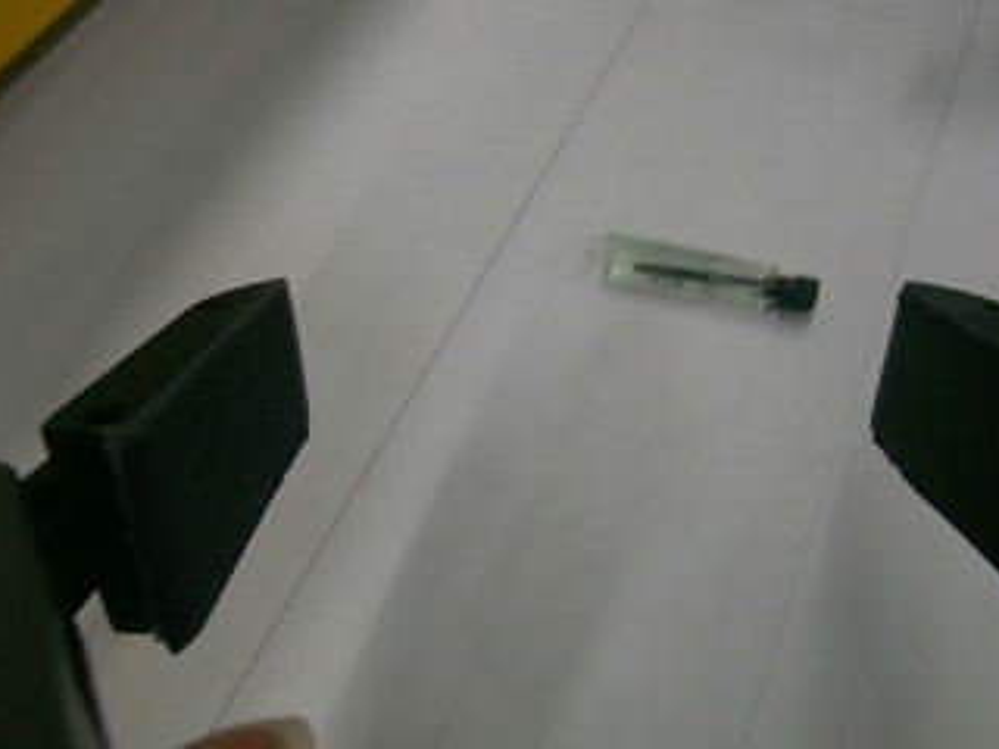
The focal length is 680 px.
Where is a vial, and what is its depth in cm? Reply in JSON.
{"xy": [710, 276], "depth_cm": 17.1}
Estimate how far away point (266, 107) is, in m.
0.19
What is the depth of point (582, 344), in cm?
16.4
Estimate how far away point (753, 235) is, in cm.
17.7
